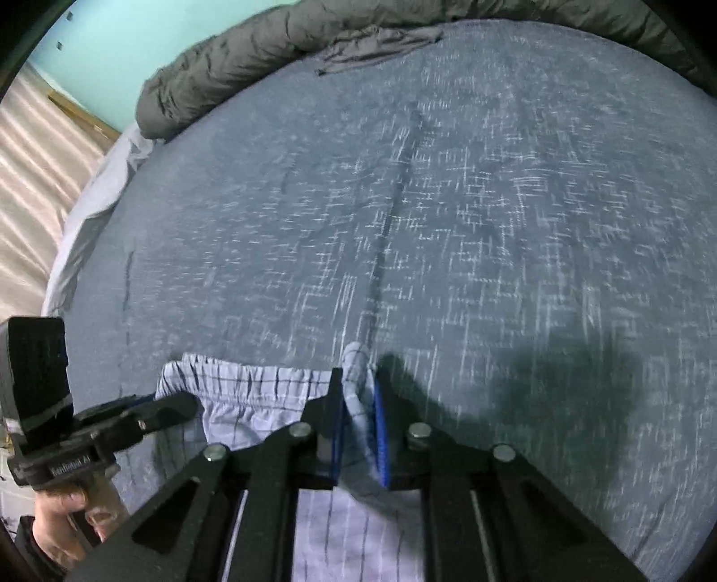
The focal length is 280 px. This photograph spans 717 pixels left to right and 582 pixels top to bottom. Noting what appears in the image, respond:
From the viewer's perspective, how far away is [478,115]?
0.17 m

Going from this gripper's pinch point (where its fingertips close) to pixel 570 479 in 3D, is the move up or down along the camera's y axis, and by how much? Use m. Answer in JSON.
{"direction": "down", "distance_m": 0.038}

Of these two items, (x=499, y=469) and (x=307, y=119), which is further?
(x=307, y=119)

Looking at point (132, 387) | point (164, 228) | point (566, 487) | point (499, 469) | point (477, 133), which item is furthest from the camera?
point (164, 228)

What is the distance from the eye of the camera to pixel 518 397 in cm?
10.5

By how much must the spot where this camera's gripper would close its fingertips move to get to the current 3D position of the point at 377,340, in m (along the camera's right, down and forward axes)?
(0.009, -0.023, 0.014)

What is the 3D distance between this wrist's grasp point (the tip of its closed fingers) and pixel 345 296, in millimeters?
56

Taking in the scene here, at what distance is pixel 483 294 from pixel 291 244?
13.4 cm

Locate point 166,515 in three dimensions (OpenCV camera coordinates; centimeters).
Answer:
(-4.4, 4.7, 4.0)

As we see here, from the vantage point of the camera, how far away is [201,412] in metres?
0.15

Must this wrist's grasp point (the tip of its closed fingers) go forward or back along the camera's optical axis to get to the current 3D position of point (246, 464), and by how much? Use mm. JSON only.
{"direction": "back", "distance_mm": 65}

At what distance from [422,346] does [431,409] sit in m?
0.03

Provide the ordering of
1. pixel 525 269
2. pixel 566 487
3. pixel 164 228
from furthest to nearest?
pixel 164 228 → pixel 525 269 → pixel 566 487

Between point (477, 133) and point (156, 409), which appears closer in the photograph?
point (156, 409)

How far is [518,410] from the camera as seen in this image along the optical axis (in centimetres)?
10.4

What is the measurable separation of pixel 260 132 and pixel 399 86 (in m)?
0.19

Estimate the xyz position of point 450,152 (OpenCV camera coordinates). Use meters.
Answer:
(0.066, -0.115, 0.167)

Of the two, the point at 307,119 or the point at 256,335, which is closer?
the point at 256,335

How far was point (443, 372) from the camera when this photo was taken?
12.4 cm

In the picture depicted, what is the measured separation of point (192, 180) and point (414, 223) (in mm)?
377

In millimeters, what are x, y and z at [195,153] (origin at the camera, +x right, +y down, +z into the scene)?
(-310, -307, 403)

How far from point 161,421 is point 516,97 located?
376mm

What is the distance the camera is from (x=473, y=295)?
0.426 feet

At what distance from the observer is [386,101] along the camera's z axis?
22.3cm

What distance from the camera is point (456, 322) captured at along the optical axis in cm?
12.9

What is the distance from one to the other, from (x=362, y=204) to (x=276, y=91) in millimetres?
389

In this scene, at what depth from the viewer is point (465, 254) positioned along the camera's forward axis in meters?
0.14
